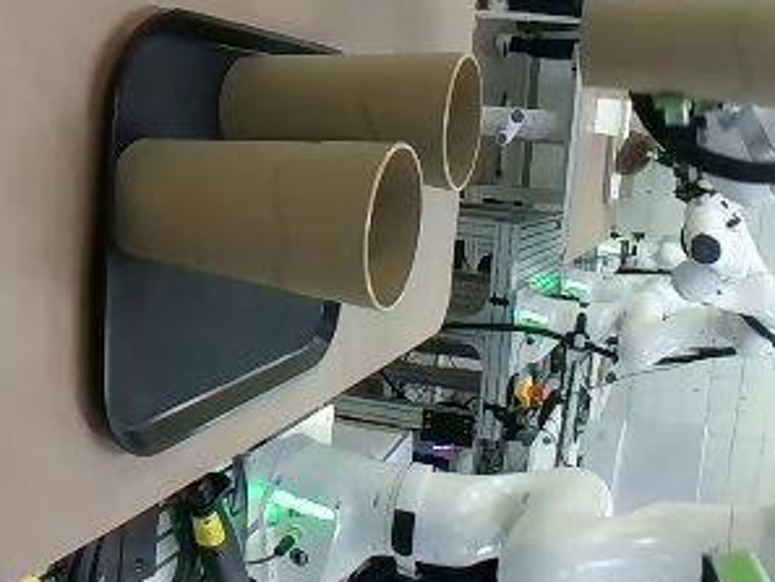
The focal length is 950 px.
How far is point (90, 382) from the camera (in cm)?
51.2
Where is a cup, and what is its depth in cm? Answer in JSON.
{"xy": [418, 100], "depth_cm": 54.2}
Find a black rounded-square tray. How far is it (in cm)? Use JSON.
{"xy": [191, 343], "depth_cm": 64.0}
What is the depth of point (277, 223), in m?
0.45
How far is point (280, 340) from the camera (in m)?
0.79
